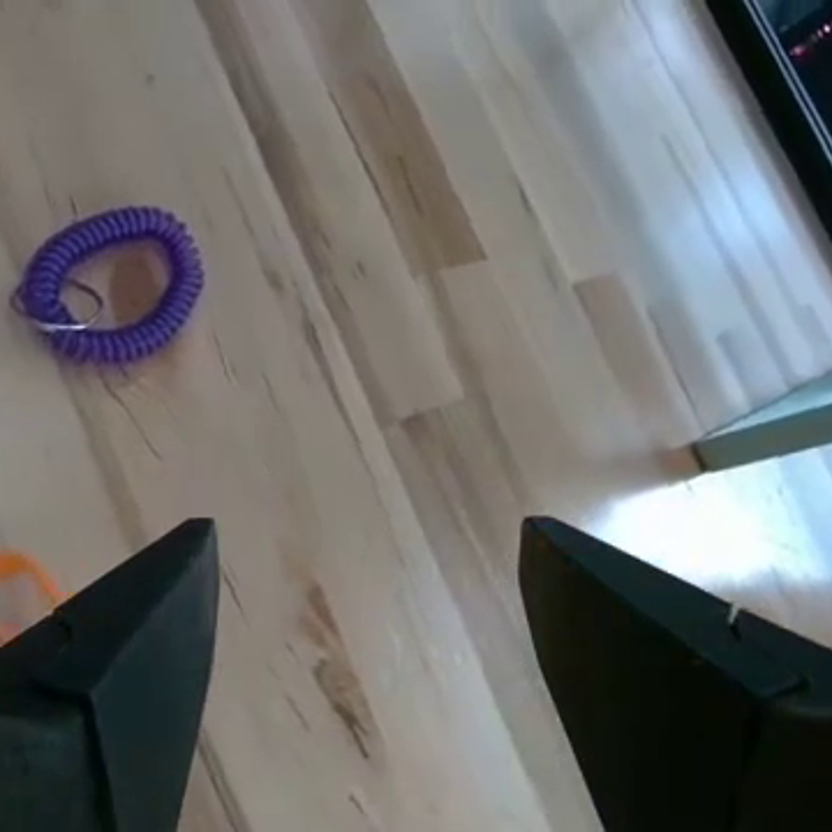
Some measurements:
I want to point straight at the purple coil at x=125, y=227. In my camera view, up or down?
up
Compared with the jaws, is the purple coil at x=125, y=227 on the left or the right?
left
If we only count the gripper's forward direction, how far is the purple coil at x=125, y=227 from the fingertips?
0.127 metres
